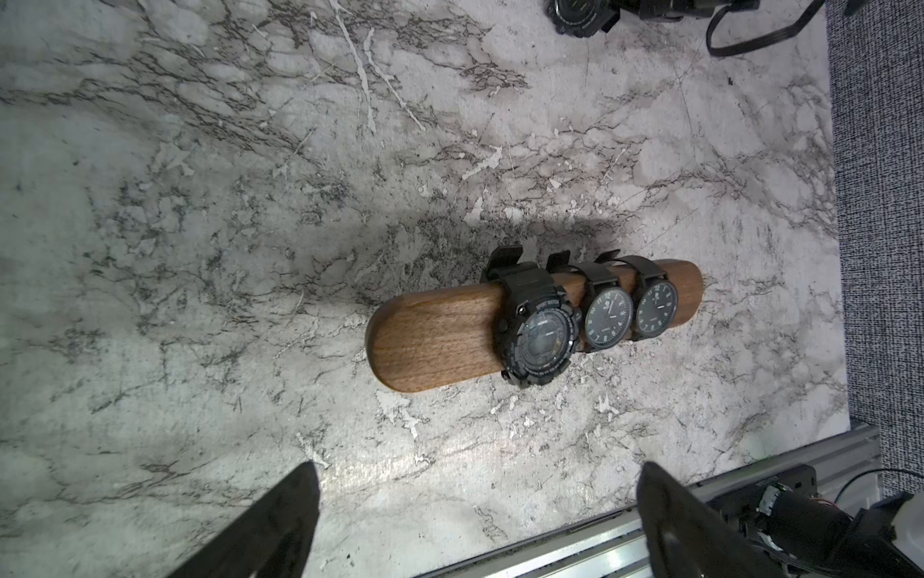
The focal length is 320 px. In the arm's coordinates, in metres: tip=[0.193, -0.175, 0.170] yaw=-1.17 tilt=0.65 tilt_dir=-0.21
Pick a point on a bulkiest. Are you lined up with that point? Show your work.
Bulkiest: at (538, 339)
Spot straight below the gripper: (387, 378)
Error right in the picture ≈ 0.067 m
Error up in the picture ≈ 0.032 m
Picture right, in the arm's axes = (cos(yaw), sin(yaw)) = (cos(-1.17), sin(-1.17)) = (0.390, -0.921)
Picture up, in the arm's axes = (-sin(yaw), cos(yaw)) = (0.921, 0.390)
Move = error right × picture right + error up × picture up = 0.067 × (0.390, -0.921) + 0.032 × (0.921, 0.390) = (0.056, -0.049) m
Goal = tip + move = (0.193, -0.175) + (0.056, -0.049) = (0.249, -0.224) m
Length of the move = √(0.056² + (-0.049)²) = 0.074 m
Lined up (within 0.02 m)? 0.074 ≥ 0.02, so no
